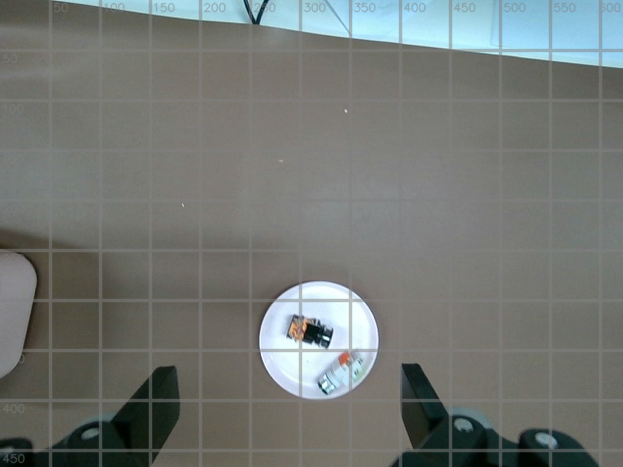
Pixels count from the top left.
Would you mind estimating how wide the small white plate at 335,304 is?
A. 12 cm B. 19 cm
B
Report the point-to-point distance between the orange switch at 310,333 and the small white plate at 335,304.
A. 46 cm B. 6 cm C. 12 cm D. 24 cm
B
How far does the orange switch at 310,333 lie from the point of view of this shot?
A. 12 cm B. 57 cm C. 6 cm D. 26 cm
B
